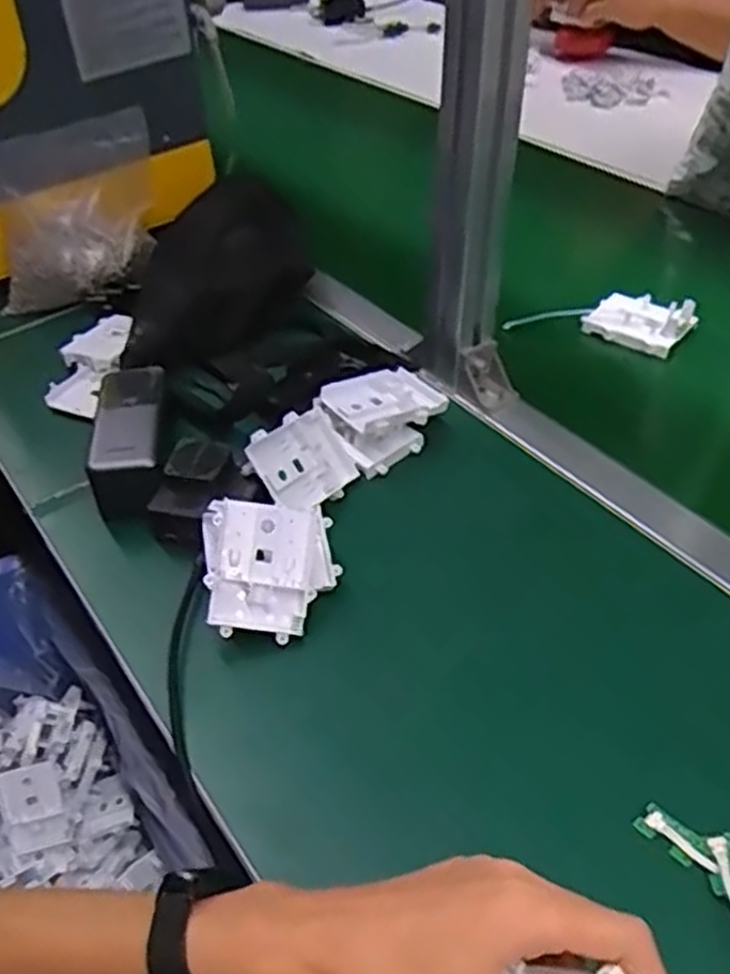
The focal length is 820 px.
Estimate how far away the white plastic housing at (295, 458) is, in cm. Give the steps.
Edge pixels: (289, 413), (339, 498)
Real size ~ 7.1 cm
Size in pixels = sqrt((339 - 289)**2 + (498 - 413)**2) = 99 px
Distance from the camera = focal length * real size / size in pixels = 820 * 7.1 / 99 = 58.8 cm
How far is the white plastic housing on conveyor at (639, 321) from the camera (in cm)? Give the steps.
Edge pixels: (581, 317), (693, 328)
Real size ~ 10.2 cm
Size in pixels = sqrt((693 - 581)**2 + (328 - 317)**2) = 113 px
Distance from the camera = focal length * real size / size in pixels = 820 * 10.2 / 113 = 74.0 cm
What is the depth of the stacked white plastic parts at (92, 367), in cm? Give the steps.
Edge pixels: (112, 314), (75, 417)
Real size ~ 10.2 cm
Size in pixels = sqrt((112 - 75)**2 + (417 - 314)**2) = 109 px
Distance from the camera = focal length * real size / size in pixels = 820 * 10.2 / 109 = 76.7 cm
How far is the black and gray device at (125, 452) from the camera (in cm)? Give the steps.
Edge pixels: (129, 368), (119, 519)
Real size ~ 11.8 cm
Size in pixels = sqrt((129 - 119)**2 + (519 - 368)**2) = 151 px
Distance from the camera = focal length * real size / size in pixels = 820 * 11.8 / 151 = 64.1 cm
